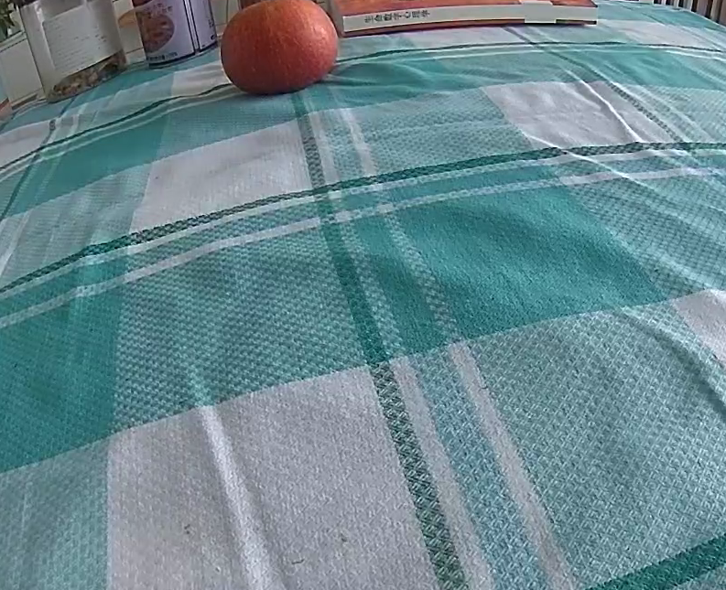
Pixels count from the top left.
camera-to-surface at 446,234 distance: 19.1 cm.
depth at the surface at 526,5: 39.4 cm.
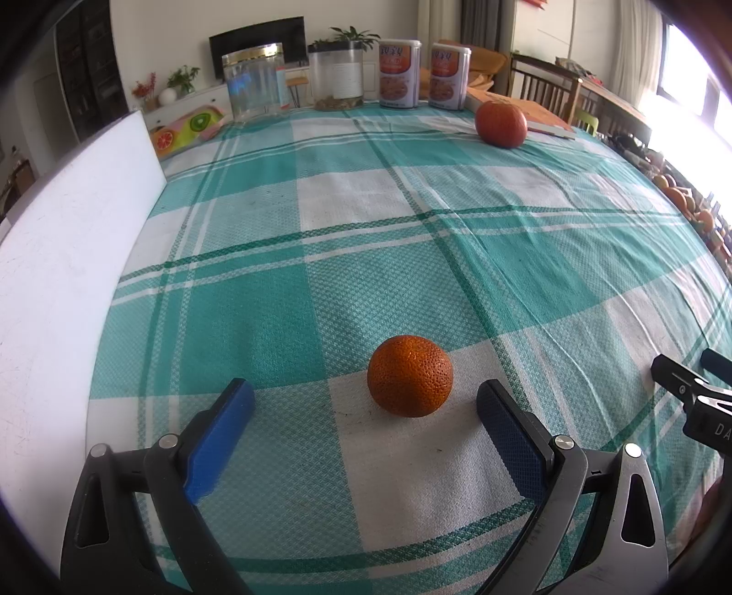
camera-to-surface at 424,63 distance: 36.0 cm.
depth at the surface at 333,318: 13.6 cm.
